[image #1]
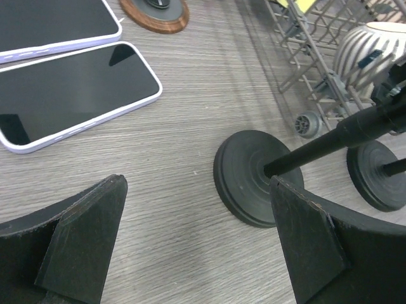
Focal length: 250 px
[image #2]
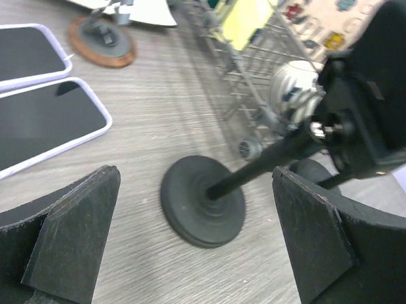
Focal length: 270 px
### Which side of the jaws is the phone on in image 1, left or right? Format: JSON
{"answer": "left"}

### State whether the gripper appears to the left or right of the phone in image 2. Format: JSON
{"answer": "right"}

